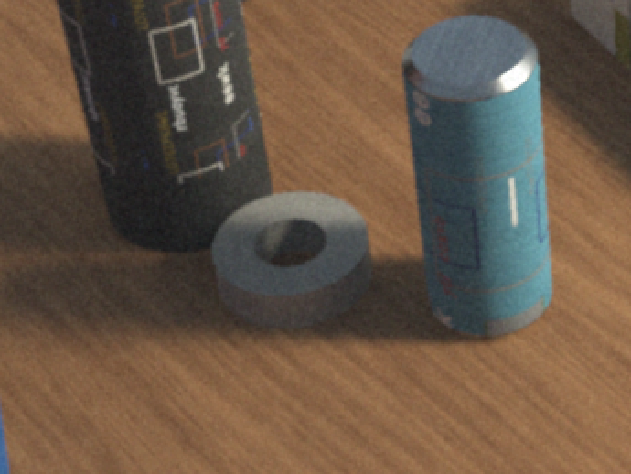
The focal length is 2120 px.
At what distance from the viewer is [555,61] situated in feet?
3.383

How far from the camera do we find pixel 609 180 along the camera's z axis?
0.959 meters

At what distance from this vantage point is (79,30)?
0.889 metres

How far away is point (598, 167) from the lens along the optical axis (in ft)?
3.172

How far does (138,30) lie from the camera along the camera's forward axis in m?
0.876

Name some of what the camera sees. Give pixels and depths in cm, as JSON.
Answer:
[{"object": "can", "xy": [480, 174], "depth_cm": 82.8}]

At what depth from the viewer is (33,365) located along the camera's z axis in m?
0.913
